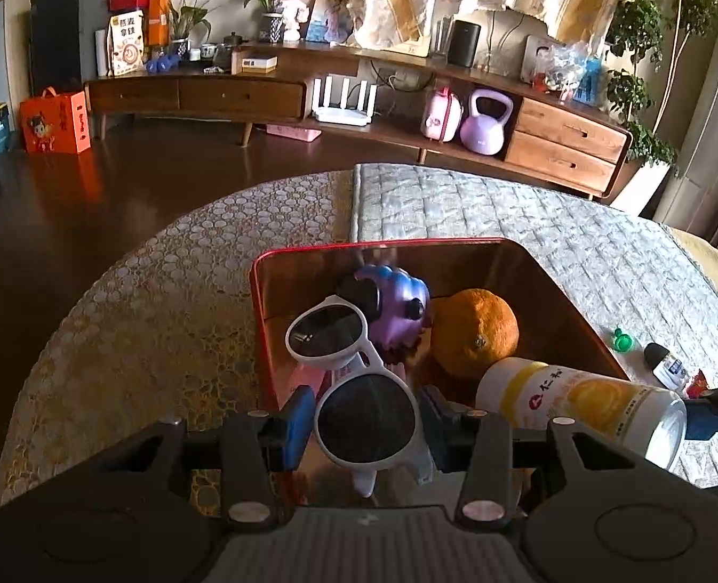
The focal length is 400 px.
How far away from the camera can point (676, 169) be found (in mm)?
1390

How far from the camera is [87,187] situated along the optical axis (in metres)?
1.325

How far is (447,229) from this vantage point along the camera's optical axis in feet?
1.245

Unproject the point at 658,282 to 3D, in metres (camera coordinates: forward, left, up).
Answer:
(0.385, -0.362, 0.013)

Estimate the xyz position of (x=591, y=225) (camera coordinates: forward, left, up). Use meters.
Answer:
(0.458, -0.305, 0.088)

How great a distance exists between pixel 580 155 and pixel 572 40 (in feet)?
1.704

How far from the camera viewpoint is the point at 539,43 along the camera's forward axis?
1418 mm

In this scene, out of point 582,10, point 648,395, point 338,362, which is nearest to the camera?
point 648,395

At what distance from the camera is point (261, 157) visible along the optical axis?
1603 millimetres

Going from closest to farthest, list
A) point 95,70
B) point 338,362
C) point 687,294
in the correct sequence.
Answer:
point 338,362, point 687,294, point 95,70

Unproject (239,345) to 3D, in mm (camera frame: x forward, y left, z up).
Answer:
(251, 78, -35)

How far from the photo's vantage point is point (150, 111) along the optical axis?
1533 mm

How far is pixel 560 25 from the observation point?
125.1 cm

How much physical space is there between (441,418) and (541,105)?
1585mm

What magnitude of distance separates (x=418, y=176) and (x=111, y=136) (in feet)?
6.529

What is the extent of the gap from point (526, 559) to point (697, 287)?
0.565 m

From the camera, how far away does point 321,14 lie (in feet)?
4.828

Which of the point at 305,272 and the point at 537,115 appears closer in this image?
the point at 305,272

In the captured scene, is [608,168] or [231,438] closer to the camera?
[231,438]

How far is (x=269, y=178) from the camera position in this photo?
58.04 inches

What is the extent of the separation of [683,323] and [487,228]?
0.252 meters

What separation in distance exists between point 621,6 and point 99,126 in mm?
2504

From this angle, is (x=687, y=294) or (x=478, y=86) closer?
(x=687, y=294)
